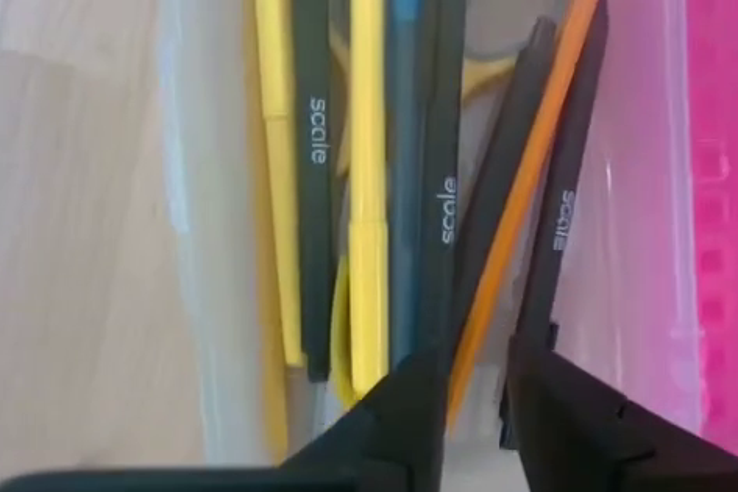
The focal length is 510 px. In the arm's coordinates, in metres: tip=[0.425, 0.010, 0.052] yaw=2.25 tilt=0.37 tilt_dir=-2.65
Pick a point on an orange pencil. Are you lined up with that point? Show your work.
Orange pencil: at (526, 205)
Spot straight below the gripper: (448, 341)
Gap right in the image: about 0.025 m
Gap up in the image: about 0.041 m
Image right, in the arm's axes = (cos(yaw), sin(yaw)) = (cos(2.25), sin(2.25)) = (-0.628, 0.778)
Image up, in the arm's axes = (-sin(yaw), cos(yaw)) = (-0.778, -0.628)
Move = gap right * image right + gap up * image up = 0.025 * (-0.628, 0.778) + 0.041 * (-0.778, -0.628) = (-0.048, -0.006) m
Goal = tip + move = (0.425, 0.010) + (-0.048, -0.006) = (0.377, 0.004) m
Distance to move = sqrt((-0.048)^2 + (-0.006)^2) = 0.048 m
Lined up (within 0.02 m)? 0.048 >= 0.02, so no
